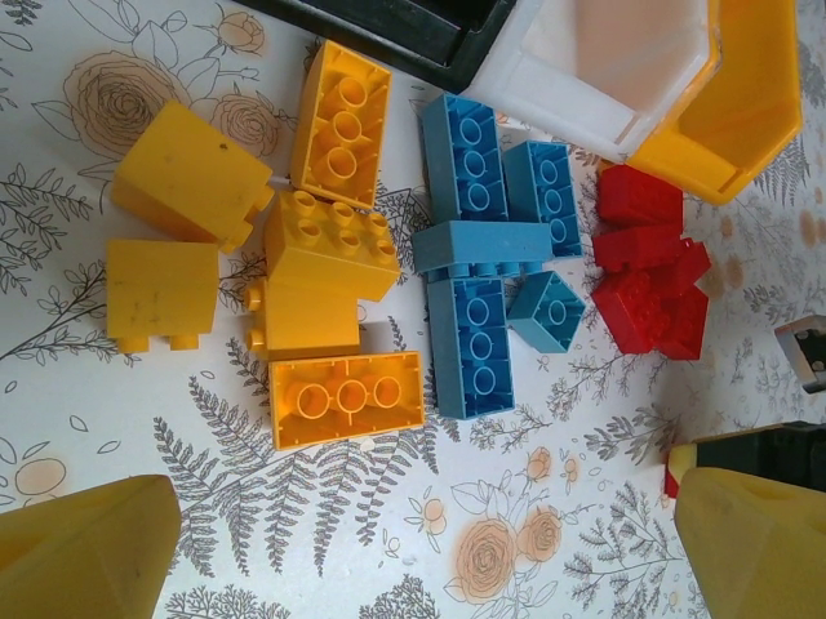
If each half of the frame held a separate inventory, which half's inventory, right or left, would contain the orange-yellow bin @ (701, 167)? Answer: right
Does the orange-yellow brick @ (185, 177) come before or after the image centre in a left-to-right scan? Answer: before
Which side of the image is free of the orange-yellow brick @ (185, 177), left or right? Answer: right
